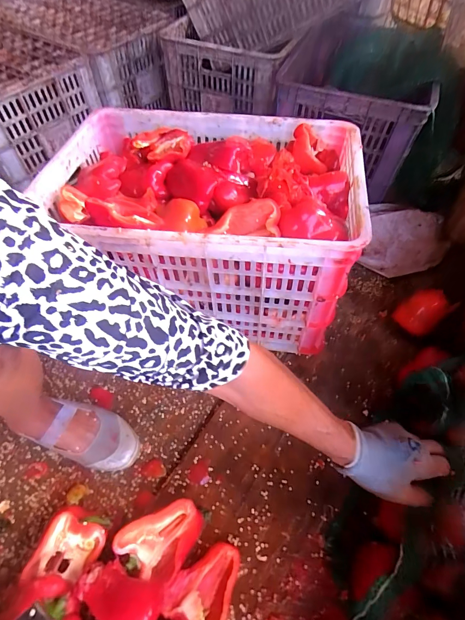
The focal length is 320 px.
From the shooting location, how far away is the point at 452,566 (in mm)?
389

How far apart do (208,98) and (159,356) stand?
0.907 metres

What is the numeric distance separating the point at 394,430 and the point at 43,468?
21.72 inches

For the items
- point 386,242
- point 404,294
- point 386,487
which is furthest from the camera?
point 386,242

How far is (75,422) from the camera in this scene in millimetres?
537

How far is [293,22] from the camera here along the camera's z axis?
2.532 ft

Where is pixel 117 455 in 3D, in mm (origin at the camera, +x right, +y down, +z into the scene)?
(-187, 236, 524)

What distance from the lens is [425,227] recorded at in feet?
2.702

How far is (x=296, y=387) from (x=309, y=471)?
0.907ft

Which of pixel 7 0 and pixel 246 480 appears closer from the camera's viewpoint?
pixel 246 480

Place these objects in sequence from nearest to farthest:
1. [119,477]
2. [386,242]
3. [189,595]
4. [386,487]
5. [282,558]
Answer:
[386,487], [189,595], [282,558], [119,477], [386,242]

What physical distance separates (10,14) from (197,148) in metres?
0.754

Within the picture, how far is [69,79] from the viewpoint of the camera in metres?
0.764

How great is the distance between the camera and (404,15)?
1.094 meters

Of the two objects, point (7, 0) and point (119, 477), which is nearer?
point (119, 477)

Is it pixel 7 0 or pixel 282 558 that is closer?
pixel 282 558

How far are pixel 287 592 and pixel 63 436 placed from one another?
40.3 centimetres

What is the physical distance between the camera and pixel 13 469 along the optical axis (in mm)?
542

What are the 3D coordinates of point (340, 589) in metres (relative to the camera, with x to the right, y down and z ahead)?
(0.150, 0.387, 0.449)

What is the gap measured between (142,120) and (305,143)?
309mm

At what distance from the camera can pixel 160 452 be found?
564mm

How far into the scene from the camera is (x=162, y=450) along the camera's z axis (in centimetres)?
56.8

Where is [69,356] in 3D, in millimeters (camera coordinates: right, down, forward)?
(-112, 32, 222)
